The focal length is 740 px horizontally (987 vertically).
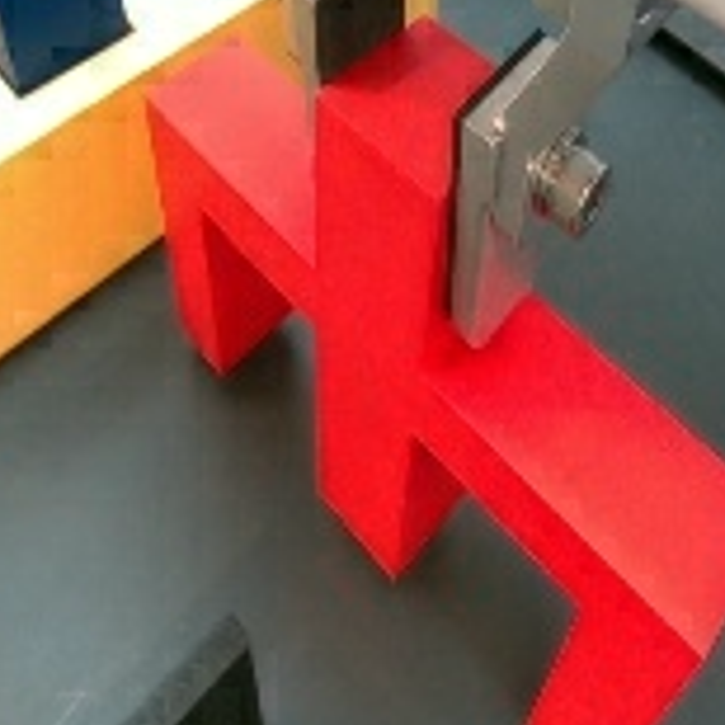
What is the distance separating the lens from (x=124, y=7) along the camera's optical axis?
8.96 inches

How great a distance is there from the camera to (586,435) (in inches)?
5.64

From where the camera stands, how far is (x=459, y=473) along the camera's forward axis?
6.09 inches

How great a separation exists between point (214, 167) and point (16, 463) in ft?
0.314

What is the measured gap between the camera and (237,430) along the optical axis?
0.226 metres

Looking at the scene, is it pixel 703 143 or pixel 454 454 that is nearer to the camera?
pixel 454 454

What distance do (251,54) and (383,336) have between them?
0.082m

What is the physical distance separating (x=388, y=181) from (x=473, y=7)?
0.235 m

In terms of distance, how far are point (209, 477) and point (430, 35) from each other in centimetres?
11.9

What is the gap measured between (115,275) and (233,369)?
52 millimetres

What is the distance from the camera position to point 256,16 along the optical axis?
0.796ft

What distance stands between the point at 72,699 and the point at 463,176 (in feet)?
0.464

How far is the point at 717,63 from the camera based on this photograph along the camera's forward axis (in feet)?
1.022

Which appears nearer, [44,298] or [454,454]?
[454,454]

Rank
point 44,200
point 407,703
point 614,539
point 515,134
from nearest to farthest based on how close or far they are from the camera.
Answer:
point 515,134, point 614,539, point 407,703, point 44,200

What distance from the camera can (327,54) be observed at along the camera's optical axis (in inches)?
5.31

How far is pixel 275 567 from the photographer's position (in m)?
0.206

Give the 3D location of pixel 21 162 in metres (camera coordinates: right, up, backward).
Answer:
(-0.094, 0.041, -0.204)

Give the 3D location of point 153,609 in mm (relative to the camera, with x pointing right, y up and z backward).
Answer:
(-57, -50, -198)

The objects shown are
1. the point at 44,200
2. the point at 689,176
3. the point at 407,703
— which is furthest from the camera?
the point at 689,176

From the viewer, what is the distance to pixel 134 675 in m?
0.190

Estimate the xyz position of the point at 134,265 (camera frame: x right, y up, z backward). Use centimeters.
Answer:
(-7.9, 2.5, -25.5)
